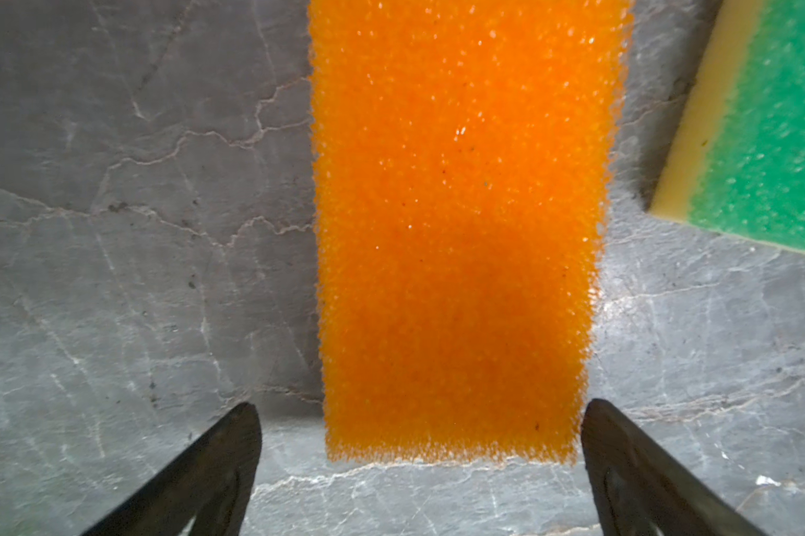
Operator: For someone opposite the camera, to bring the orange sponge at (469, 70) closer to the bright green sponge at (796, 161), should I say move it to your right or left?
(a) left (b) right
Robot: (a) left
Operator: Were the bright green sponge at (796, 161) swapped with the orange sponge at (469, 70), would the bright green sponge at (796, 161) move toward the left side of the frame?
(a) yes (b) no
Robot: (a) yes
Operator: Plotting raw top-origin pixel (x, y) centers on a standard y-up chart, which point sits nearer the chart's top, the bright green sponge at (796, 161) or the orange sponge at (469, 70)?
(a) the orange sponge (b) the bright green sponge
Robot: (b) the bright green sponge
